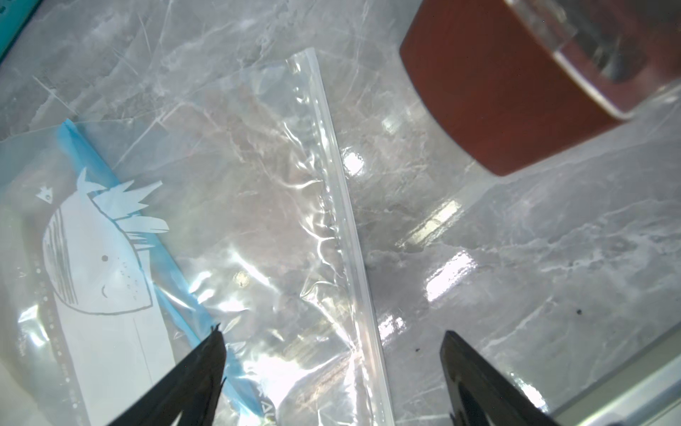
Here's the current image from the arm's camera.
Judging by the camera view, is the ridged zipper track at (346, 206) within 1.4 inches of the gripper's fingertips, straight-line? -> No
Determine whether the zip-top bag at (276, 206) must be displaced right or left in the image frame to align with the gripper. -> Right
Which sideways direction should the gripper take to stay clear of the brown box at (497, 92)? -> Left
The ridged zipper track at (346, 206) stays where it is. Does the brown box at (497, 92) need to move up or down in the image to get there? -> Down
